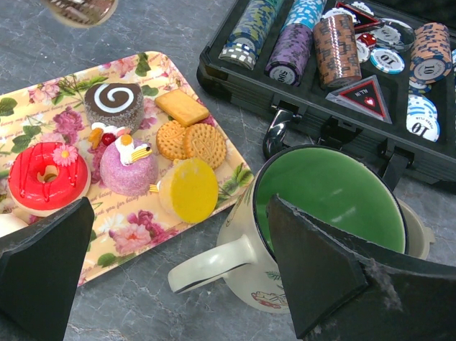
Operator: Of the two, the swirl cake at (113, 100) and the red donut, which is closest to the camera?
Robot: the red donut
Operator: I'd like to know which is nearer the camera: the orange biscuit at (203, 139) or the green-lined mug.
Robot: the green-lined mug
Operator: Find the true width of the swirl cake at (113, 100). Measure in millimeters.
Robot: 56 mm
